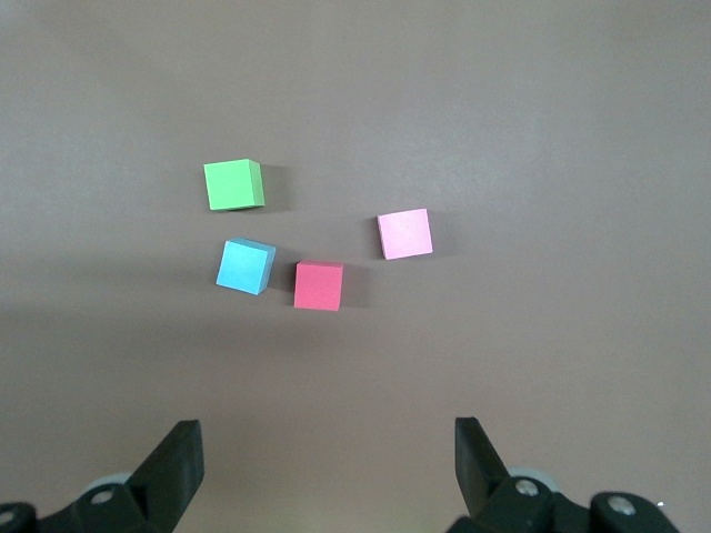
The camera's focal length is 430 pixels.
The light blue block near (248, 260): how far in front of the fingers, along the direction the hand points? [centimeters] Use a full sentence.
Measured along the approach axis, the fingertips are short of the light blue block near (248, 260) by 41.6 centimetres.

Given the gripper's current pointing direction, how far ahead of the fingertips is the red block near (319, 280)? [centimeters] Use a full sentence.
Looking down the gripper's axis, the fingertips are behind the red block near (319, 280) by 41.4 centimetres.

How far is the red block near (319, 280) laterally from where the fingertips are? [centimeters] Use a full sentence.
Taken left-right from the claw, the red block near (319, 280) is located 3.7 centimetres to the left.

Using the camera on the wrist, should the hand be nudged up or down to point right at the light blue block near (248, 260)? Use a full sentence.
The gripper, to aim squarely at the light blue block near (248, 260), must move in the image up.

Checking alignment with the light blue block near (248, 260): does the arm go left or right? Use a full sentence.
To line up with the light blue block near (248, 260), the gripper must shift left.

